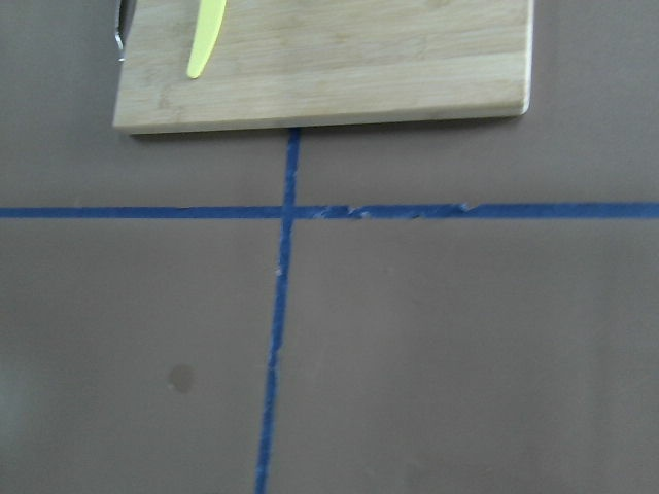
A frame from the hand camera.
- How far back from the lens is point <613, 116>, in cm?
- 30.0 cm
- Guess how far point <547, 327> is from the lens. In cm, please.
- 29.6 cm
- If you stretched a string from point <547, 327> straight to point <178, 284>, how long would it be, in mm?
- 273 mm
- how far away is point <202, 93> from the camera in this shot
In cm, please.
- 38.5 cm
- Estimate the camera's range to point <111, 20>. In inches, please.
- 17.7 in
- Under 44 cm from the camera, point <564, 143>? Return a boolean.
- True
